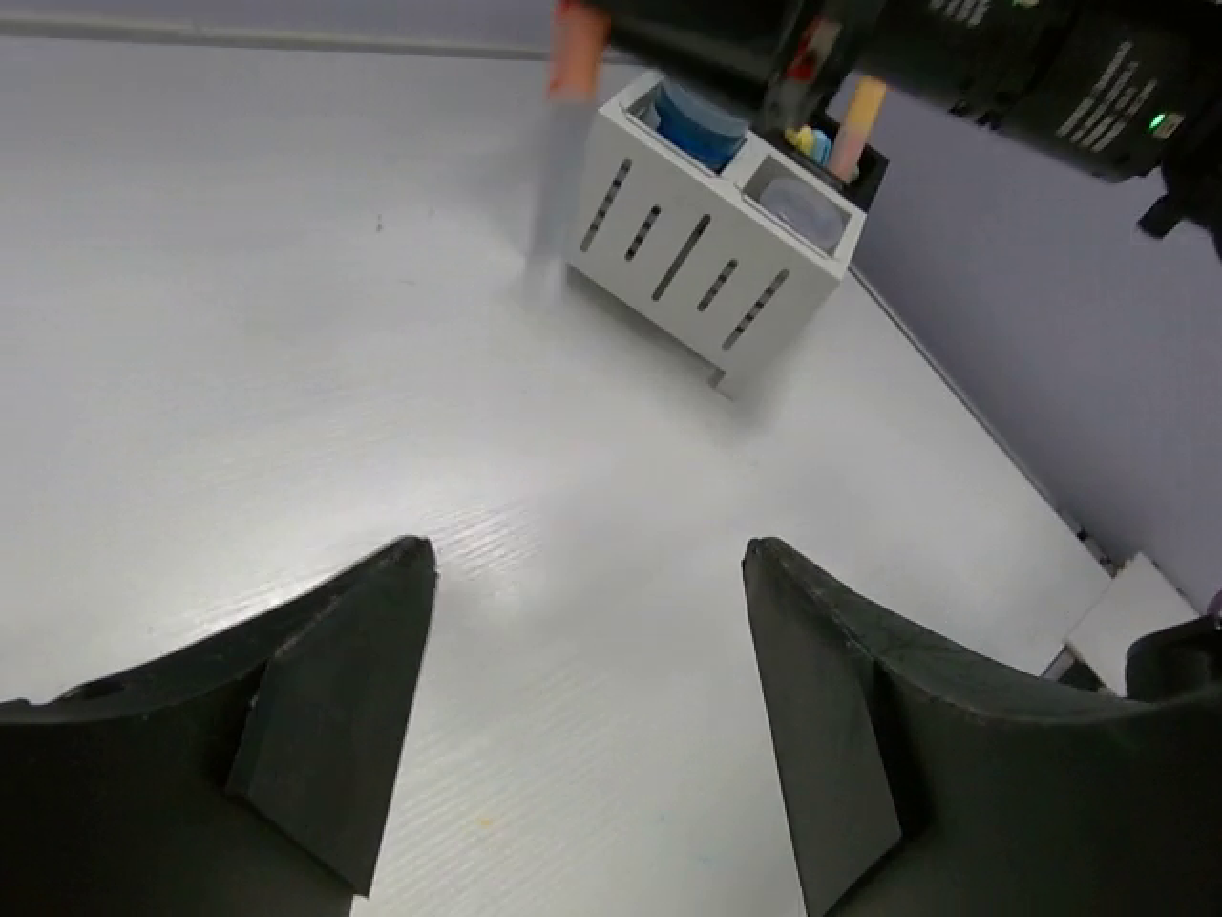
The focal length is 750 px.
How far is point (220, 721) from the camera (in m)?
0.073
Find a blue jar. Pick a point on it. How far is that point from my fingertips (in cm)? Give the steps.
Where the fingertips would meet: pixel (587, 551), depth ≈ 14.9 cm
Blue jar: pixel (701, 128), depth ≈ 47.2 cm
Forward = object depth - fingertip depth = 47.2 - 14.9 = 32.3 cm
Right of the fingertips ≈ 6.0 cm
Down from the fingertips ≈ -23.2 cm
Distance = √(forward² + right² + down²) = √(32.3² + 6.0² + (-23.2)²) = 40.2 cm
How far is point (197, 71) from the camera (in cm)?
51.5
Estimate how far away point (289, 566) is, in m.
0.357
